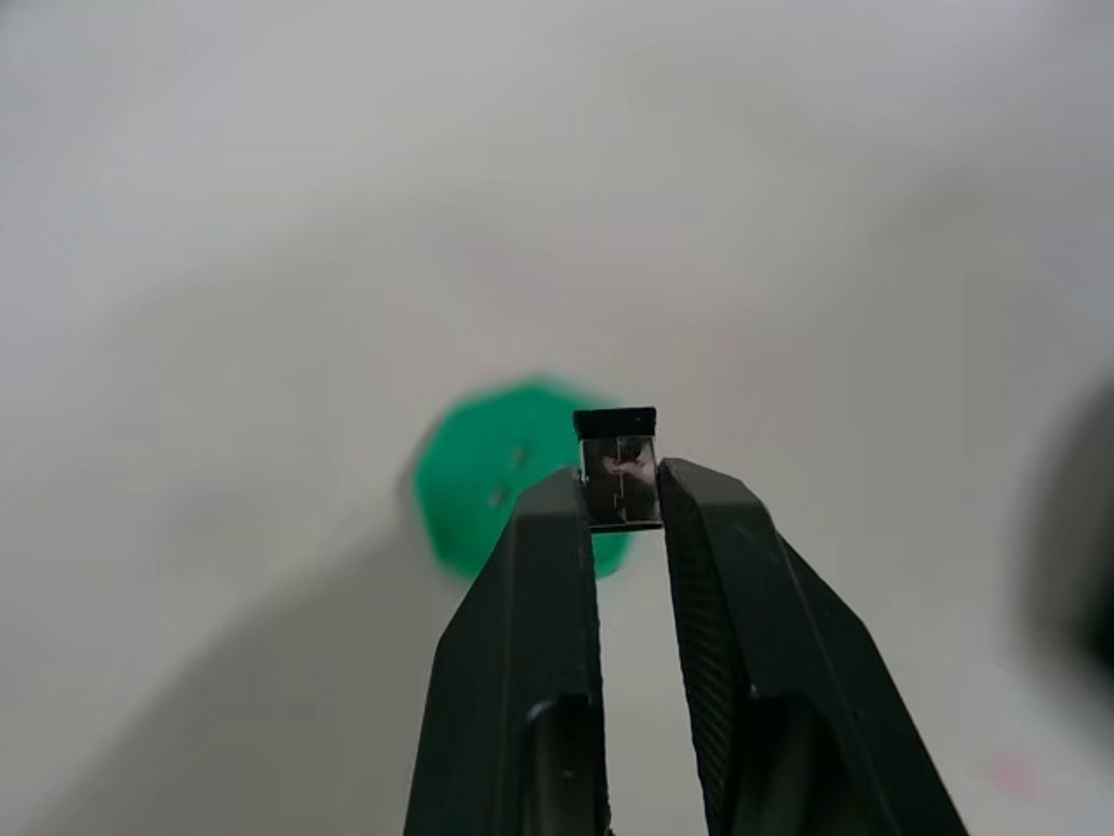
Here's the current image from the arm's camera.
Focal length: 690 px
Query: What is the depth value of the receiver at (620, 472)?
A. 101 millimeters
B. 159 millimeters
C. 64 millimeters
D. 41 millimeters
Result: A
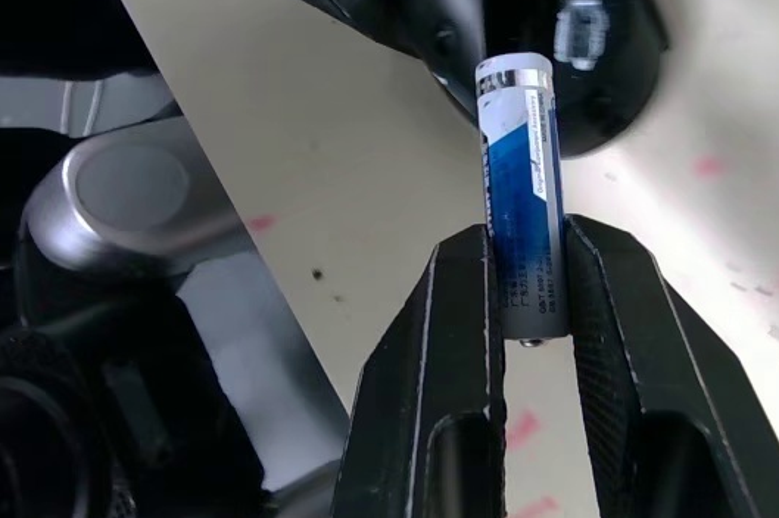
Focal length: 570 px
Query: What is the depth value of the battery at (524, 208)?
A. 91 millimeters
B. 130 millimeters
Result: A
